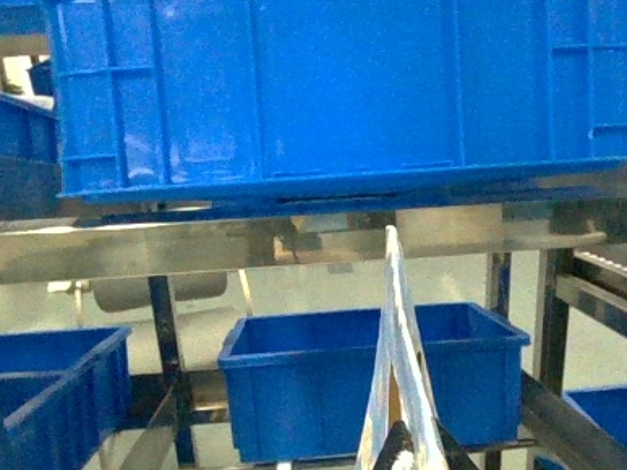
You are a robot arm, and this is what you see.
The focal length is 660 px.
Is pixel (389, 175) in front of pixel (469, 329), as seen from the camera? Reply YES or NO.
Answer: YES
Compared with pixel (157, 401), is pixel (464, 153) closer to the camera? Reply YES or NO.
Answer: YES
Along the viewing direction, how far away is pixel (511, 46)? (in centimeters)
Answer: 43.8
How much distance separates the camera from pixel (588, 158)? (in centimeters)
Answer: 44.3
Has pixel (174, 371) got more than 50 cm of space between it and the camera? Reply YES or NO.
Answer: YES
